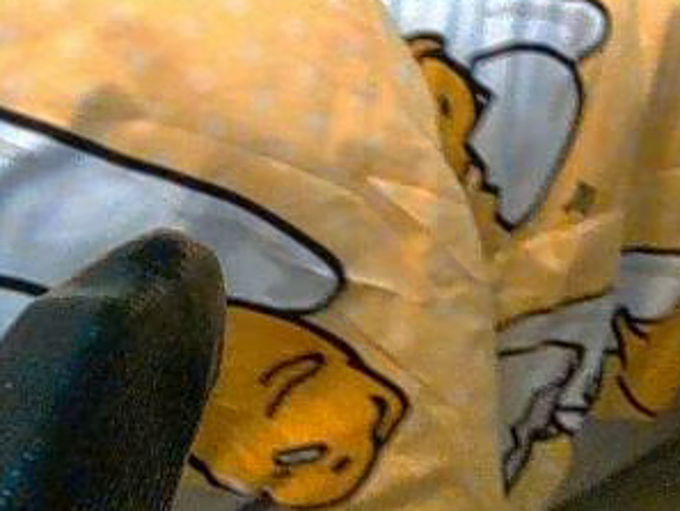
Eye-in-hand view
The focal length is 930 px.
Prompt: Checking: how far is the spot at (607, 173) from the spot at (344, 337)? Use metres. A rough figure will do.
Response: Roughly 0.22 metres.

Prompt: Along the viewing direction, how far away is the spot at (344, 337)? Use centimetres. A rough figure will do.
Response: Roughly 50 centimetres.

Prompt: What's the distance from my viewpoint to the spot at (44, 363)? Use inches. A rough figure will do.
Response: Roughly 3 inches.

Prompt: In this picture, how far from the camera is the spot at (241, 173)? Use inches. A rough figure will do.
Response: Roughly 18 inches.

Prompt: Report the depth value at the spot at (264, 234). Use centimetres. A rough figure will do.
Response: Roughly 47 centimetres.

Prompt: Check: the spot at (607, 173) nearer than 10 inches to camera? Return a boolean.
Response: False

